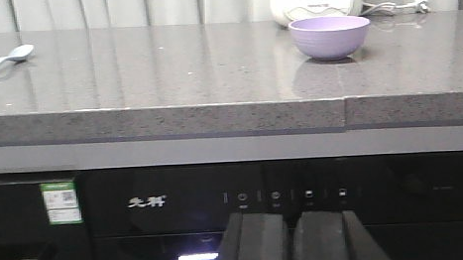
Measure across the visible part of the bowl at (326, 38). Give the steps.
True span ~ 11.5 cm
Opposite edges: (292, 38), (364, 38)
Span in pixels = 364 - 292 = 72 px
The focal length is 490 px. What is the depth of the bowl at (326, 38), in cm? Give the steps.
Depth = focal length * true span / span in pixels = 490 * 11.5 / 72 = 78.3 cm
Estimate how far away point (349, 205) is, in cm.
70.1
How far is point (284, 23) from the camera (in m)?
1.084
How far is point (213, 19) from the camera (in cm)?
124.2
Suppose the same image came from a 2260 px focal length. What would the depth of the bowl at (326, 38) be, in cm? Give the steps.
Depth = focal length * true span / span in pixels = 2260 * 11.5 / 72 = 361.0 cm
